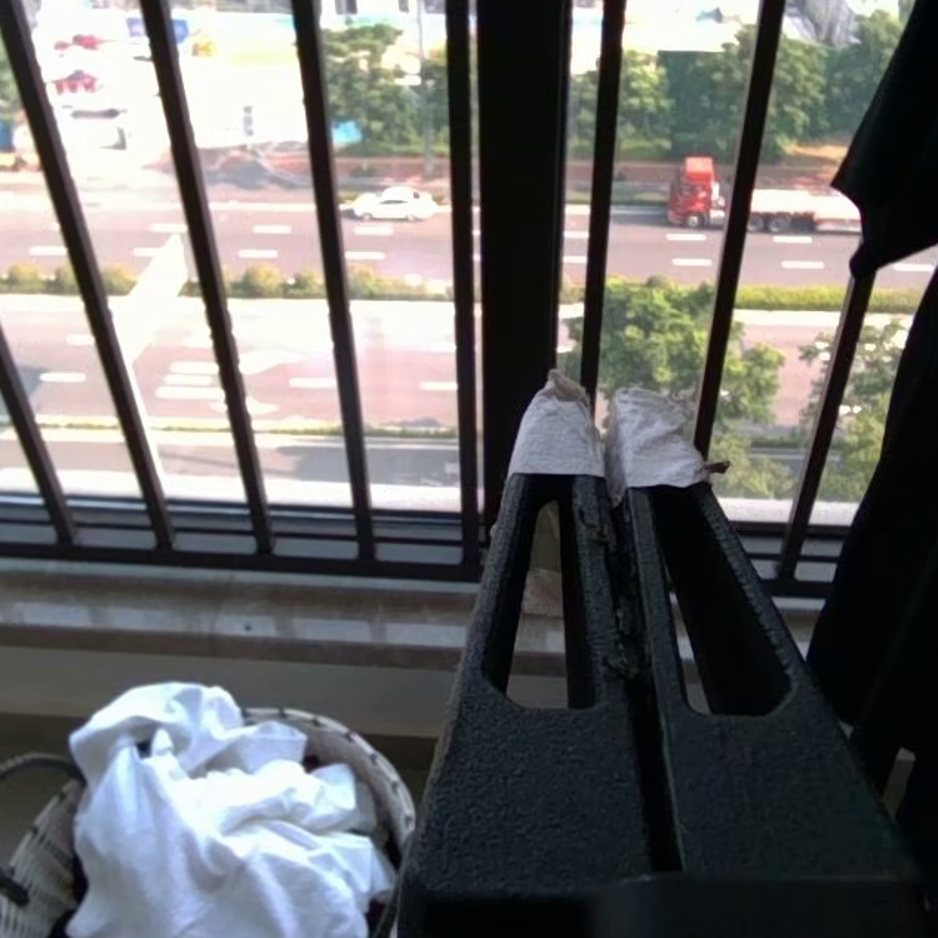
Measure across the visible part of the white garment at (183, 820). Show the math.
Physical size ≈ 28.0 cm
Edges: (76, 819), (375, 824)
Apparent size = √((375 − 76)² + (824 − 819)²) = 299 px
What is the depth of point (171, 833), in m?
0.839
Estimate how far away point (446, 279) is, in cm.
101.8
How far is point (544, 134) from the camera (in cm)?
88.9
